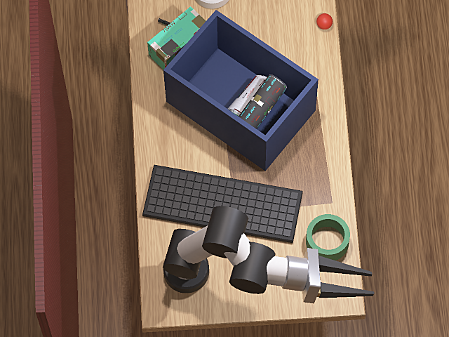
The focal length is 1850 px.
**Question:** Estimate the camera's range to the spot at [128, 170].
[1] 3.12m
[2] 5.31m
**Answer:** [2]

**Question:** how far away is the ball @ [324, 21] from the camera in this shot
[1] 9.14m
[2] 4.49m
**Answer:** [2]

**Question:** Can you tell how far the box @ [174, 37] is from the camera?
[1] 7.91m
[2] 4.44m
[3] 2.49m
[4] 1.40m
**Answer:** [2]

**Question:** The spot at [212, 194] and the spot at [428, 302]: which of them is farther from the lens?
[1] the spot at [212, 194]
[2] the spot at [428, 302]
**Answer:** [2]

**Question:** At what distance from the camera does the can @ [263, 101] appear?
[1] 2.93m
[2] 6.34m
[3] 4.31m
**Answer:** [3]

